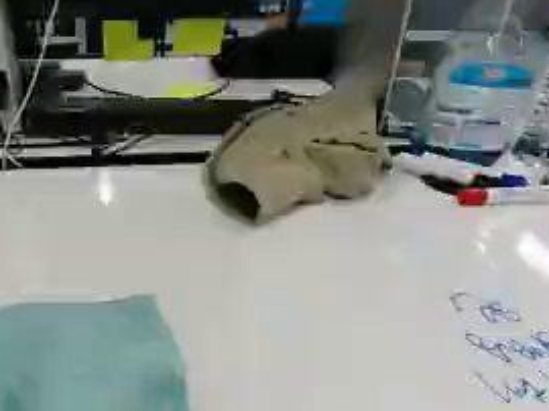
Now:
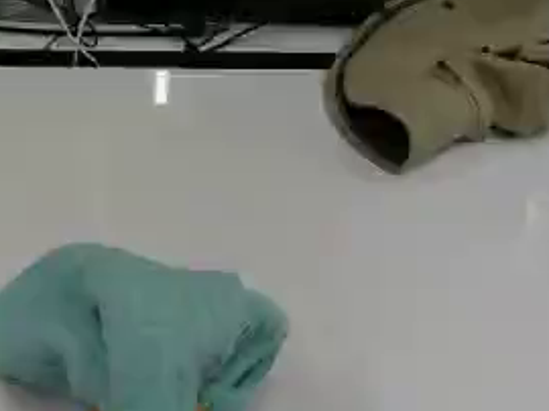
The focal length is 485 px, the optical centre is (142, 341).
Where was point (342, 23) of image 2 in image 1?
[217, 132]
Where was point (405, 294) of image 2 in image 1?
[258, 304]
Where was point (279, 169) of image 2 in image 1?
[164, 230]
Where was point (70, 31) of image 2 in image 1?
out of view
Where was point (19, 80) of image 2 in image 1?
out of view
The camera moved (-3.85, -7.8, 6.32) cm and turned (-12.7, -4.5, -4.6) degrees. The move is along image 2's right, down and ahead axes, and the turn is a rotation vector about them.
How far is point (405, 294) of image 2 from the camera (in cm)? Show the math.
Match in image 1: (258, 304)
Lens distortion: small
With the camera's turn undone = (258, 304) rotated by (12.7, 4.5, 4.6) degrees = (312, 202)
Parallax in x = 312 − 405 = -93 px
Pixels from centre = 312 − 142 = 170 px
Depth = (focal length × move right − pixels from centre × move ahead) / parallax = (485 × (-3.85) − 170 × 6.32) / (-93) = (-1867.25 − 1074.4) / (-93) = -2941.65 / (-93) = 31.6 cm
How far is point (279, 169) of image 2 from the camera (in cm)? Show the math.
Match in image 1: (164, 230)
Lens distortion: small
With the camera's turn undone = (164, 230) rotated by (12.7, 4.5, 4.6) degrees = (220, 111)
Parallax in x = 220 − 279 = -59 px
Pixels from centre = 220 − 142 = 78 px
Depth = (focal length × move right − pixels from centre × move ahead) / parallax = (485 × (-3.85) − 78 × 6.32) / (-59) = (-1867.25 − 492.96) / (-59) = -2360.21 / (-59) = 40.0 cm
